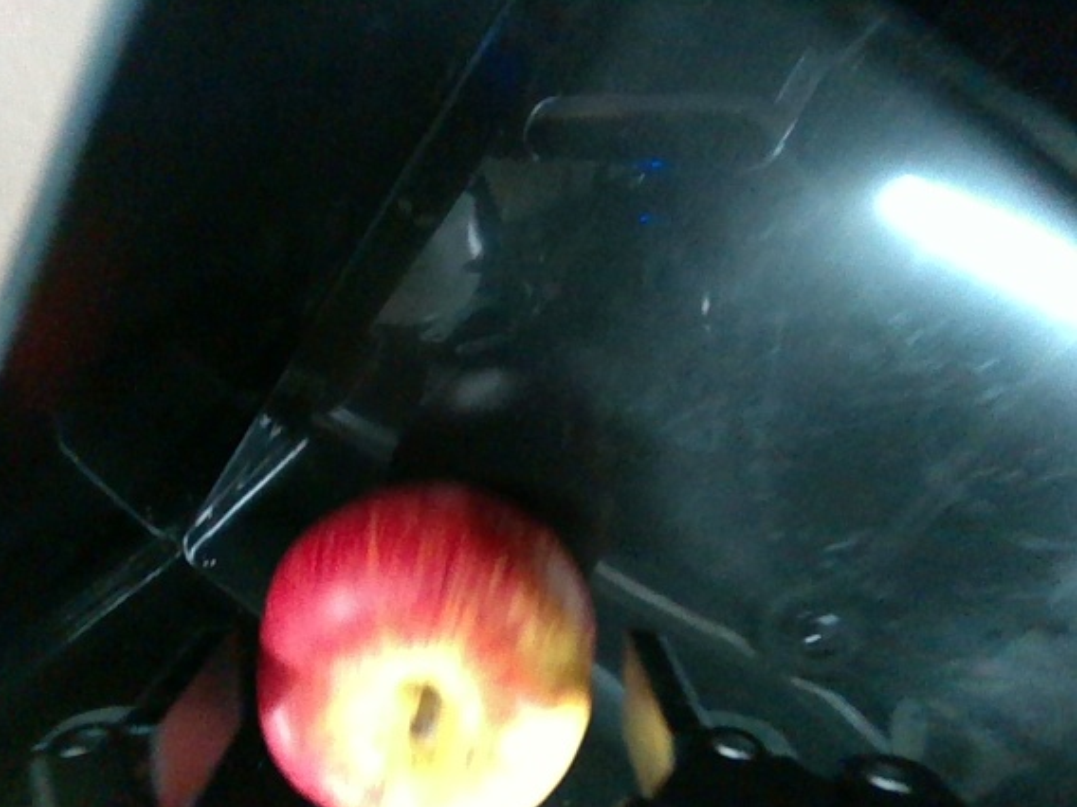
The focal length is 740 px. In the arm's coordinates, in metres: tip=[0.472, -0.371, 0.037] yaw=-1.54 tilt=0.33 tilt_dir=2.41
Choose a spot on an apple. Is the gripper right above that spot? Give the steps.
Apple: pixel (429, 627)
Where the gripper would land: (430, 675)
Gap right in the image ≈ 0.005 m
Gap up in the image ≈ 0.025 m
Image right, in the arm's axes = (cos(yaw), sin(yaw)) = (cos(-1.54), sin(-1.54)) = (0.031, -1.000)
Image up, in the arm's axes = (-sin(yaw), cos(yaw)) = (1.000, 0.031)
Move = gap right × image right + gap up × image up = 0.005 × (0.031, -1.000) + 0.025 × (1.000, 0.031) = (0.025, -0.004) m
New position = tip + move = (0.472, -0.371) + (0.025, -0.004) = (0.497, -0.375) m
Length of the move = √(0.025² + (-0.004)²) = 0.025 m
Lined up (within 0.02 m)? 0.025 ≥ 0.02, so no
